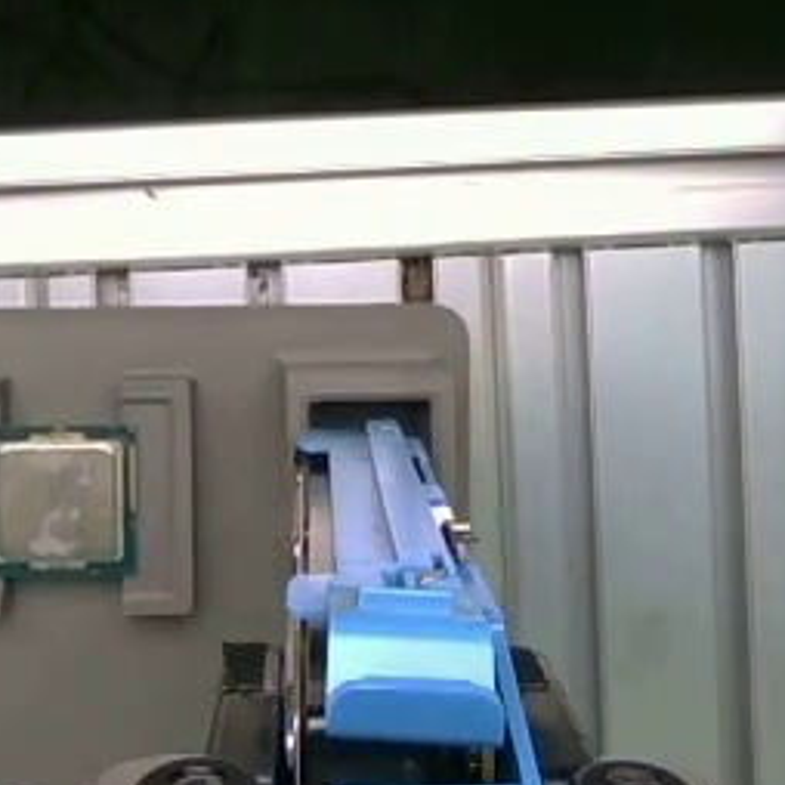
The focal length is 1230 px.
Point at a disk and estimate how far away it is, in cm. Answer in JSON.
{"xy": [381, 536], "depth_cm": 18.3}
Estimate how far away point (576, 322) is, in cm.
32.5
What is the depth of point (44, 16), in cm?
114.6
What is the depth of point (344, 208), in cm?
32.3
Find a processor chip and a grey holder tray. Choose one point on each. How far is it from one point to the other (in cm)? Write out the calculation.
Processor chip: pixel (60, 499), depth ~ 30.1 cm
Grey holder tray: pixel (214, 350), depth ~ 31.4 cm
Difference in the image plane ~ 5.1 cm
Depth difference = 31.4 - 30.1 = 1.3 cm
Straight-line distance = sqrt(difference in the image plane**2 + depth difference**2) = sqrt(5.1**2 + 1.3**2) = 5.3 cm
